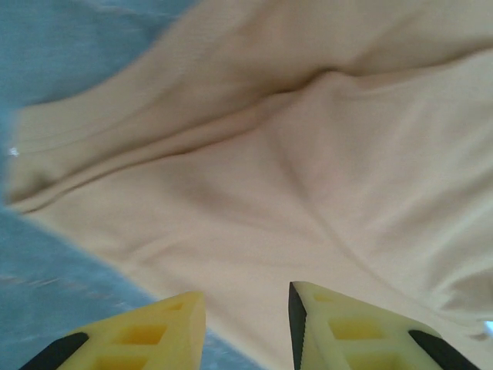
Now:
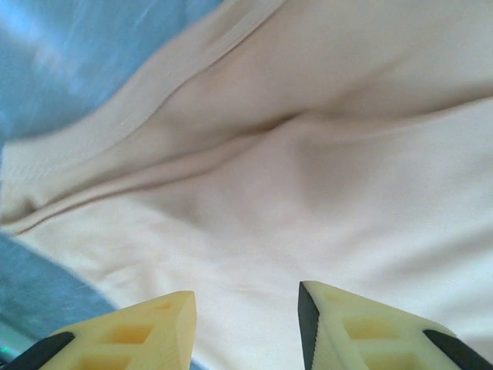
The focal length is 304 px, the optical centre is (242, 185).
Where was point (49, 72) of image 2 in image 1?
out of view
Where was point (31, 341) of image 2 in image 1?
out of view
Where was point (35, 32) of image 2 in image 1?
out of view
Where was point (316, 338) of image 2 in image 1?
on the gripper
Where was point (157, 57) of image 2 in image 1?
out of view
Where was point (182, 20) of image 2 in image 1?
out of view
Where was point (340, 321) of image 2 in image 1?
on the gripper
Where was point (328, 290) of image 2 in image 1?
on the gripper
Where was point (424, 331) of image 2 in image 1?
on the gripper
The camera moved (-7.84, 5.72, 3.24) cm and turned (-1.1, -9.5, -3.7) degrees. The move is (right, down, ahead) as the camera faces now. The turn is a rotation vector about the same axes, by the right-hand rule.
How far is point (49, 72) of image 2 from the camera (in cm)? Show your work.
Same point in image 1: out of view, so can't triangulate
Depth ≈ 10.5 cm
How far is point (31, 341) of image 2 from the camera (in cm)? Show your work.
Same point in image 1: out of view, so can't triangulate
Depth ≈ 16.1 cm
